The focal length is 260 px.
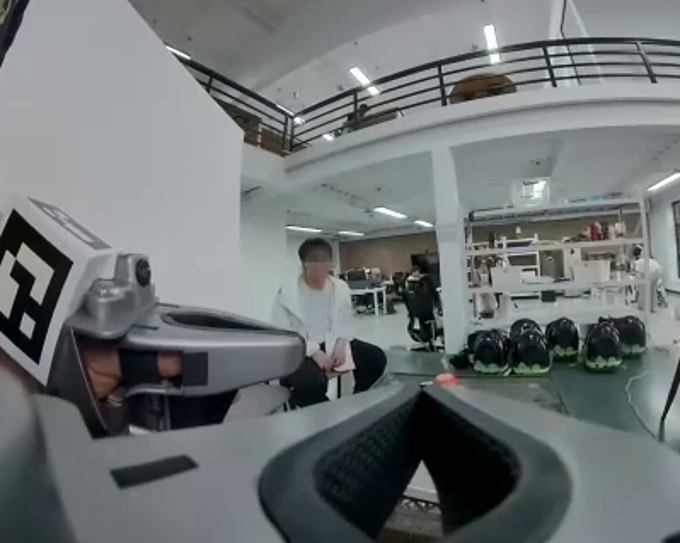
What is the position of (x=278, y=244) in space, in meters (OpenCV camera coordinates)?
(-1.329, -0.577, 5.703)

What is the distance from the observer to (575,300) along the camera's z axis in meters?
4.687

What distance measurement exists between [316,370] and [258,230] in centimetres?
432.1

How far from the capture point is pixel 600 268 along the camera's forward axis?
1631mm

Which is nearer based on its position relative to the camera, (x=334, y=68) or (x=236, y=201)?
(x=236, y=201)

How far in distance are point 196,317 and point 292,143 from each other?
4530 millimetres

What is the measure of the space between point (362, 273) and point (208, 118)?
578.7cm

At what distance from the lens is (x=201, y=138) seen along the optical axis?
4.742 ft

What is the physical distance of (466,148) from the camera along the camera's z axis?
2465mm

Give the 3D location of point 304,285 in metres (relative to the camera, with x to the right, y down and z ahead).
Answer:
(-0.223, 0.084, 1.644)

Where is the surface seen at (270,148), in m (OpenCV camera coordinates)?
(-1.216, -1.968, 4.103)

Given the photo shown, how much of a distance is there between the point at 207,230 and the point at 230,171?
431 millimetres

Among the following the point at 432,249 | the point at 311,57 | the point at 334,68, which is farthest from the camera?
the point at 432,249

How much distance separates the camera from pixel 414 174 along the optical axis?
12.794ft

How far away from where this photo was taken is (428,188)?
4595 millimetres

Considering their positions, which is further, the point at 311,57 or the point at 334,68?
the point at 334,68

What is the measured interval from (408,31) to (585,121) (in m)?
4.163

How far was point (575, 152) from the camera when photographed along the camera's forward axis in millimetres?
2370

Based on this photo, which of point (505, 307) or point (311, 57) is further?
point (311, 57)

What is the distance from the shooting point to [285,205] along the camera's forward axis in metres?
5.818

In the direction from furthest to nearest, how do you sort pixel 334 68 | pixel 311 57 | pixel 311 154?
pixel 334 68
pixel 311 57
pixel 311 154

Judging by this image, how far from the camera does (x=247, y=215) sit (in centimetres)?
504.8

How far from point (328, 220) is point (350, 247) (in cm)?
151.5
